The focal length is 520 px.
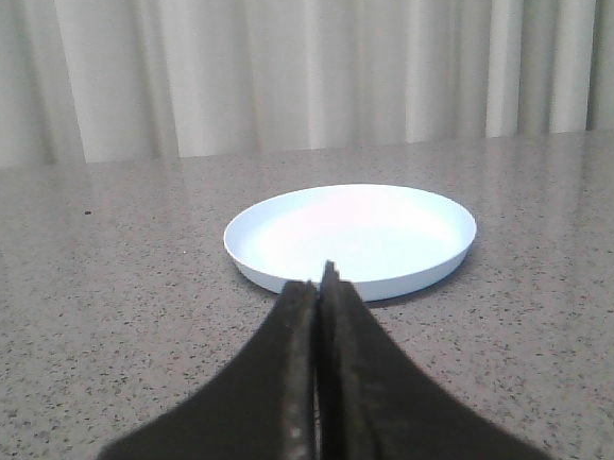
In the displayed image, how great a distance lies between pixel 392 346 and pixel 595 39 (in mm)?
742

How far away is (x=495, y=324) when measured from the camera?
290 mm

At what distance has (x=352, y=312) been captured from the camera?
10.2 centimetres

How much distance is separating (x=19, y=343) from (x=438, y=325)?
0.24 meters

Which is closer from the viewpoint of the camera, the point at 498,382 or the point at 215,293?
the point at 498,382

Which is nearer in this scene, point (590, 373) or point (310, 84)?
point (590, 373)

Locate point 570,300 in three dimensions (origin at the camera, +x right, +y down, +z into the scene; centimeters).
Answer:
(15.5, 4.1, 30.6)

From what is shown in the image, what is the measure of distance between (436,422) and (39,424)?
0.776 ft

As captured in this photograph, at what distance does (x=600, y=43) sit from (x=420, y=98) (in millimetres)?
252

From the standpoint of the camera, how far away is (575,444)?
21.0cm

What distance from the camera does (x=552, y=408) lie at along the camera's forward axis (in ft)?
0.75

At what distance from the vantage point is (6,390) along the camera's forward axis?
27.4 cm

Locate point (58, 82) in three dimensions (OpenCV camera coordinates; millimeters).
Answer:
(-330, -197, 698)

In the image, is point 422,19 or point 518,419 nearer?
point 518,419

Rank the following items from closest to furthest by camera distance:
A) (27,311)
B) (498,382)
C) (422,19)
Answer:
(498,382) → (27,311) → (422,19)

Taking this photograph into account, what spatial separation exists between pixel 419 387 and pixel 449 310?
24.0 centimetres

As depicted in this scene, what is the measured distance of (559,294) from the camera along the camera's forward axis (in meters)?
0.31

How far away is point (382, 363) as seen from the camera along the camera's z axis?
8.3 centimetres

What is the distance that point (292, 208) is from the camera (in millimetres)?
459

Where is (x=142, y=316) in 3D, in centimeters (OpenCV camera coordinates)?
(-10.1, 5.3, 33.0)

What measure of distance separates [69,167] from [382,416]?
0.74m

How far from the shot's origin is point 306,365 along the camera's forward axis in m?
0.08

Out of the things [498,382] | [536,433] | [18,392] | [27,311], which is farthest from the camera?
[27,311]
